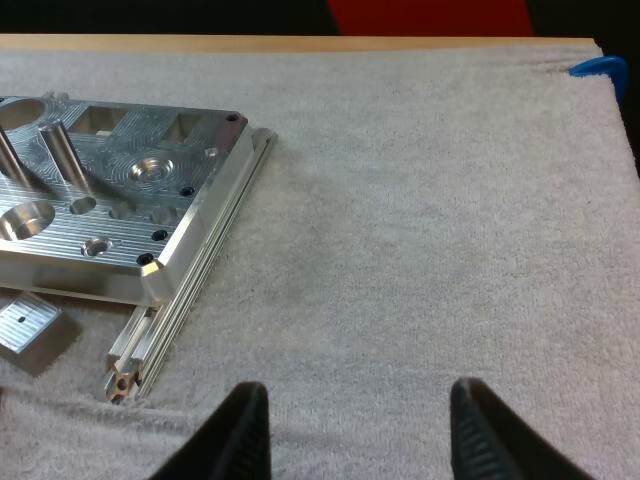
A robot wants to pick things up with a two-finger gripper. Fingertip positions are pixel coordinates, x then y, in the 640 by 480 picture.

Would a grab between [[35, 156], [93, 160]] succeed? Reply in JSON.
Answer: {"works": true}

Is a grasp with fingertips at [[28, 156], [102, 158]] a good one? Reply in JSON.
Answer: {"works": true}

